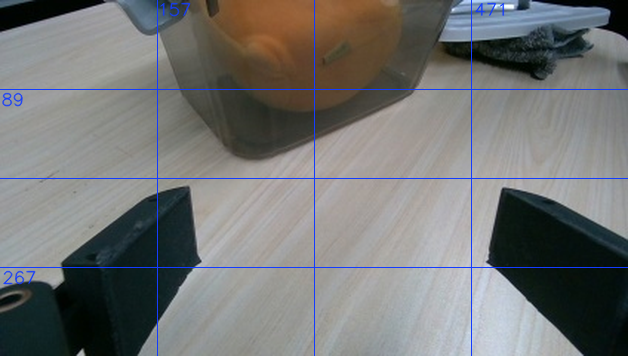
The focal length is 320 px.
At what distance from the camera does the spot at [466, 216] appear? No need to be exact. Approximately 8 inches
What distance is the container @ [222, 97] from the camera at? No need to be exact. Approximately 8 inches
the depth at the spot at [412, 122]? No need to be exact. Approximately 11 inches
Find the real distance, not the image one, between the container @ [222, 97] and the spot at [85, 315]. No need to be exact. Approximately 6 inches
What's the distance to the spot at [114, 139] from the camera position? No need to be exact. Approximately 10 inches
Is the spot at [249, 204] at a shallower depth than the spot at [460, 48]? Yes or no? Yes
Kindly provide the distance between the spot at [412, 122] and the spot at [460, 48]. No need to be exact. Approximately 6 inches
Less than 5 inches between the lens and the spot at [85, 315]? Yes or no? Yes
